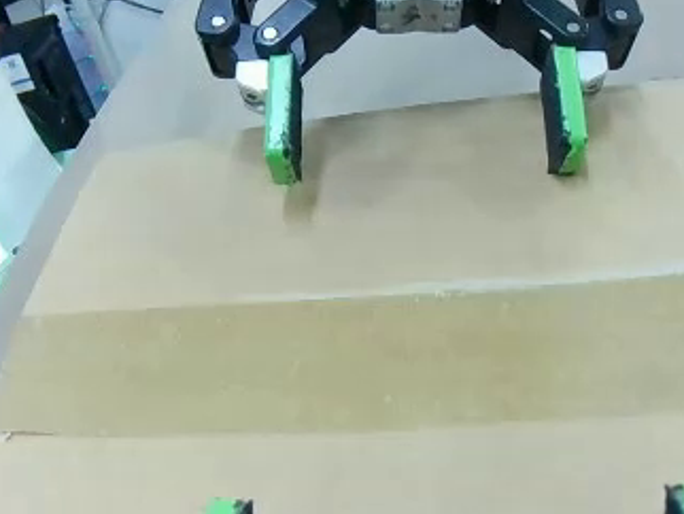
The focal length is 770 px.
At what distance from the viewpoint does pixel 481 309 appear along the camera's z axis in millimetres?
194

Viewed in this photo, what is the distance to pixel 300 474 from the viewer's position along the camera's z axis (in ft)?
0.568

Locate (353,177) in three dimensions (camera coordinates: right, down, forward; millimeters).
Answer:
(4, -26, 251)

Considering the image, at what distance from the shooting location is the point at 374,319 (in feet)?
0.663

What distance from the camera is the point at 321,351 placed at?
0.654 ft

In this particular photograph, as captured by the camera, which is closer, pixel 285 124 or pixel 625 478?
pixel 625 478

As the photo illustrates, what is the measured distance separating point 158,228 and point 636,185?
0.515 feet

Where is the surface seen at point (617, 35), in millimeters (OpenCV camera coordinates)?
(92, -76, 243)

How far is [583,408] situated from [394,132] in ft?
0.431

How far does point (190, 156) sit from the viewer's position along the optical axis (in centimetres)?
29.0

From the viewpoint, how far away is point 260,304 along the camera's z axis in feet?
0.721

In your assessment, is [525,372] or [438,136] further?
[438,136]

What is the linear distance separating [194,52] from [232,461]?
22.52 inches

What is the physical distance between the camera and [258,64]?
0.255 metres

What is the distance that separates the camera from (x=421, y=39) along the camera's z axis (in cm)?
56.3

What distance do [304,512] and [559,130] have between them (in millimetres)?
131

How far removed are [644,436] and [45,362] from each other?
173 millimetres

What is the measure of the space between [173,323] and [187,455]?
50mm

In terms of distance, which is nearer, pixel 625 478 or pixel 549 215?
pixel 625 478

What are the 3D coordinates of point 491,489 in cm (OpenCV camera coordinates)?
(3.1, 4.9, 15.6)

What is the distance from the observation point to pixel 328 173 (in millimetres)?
256
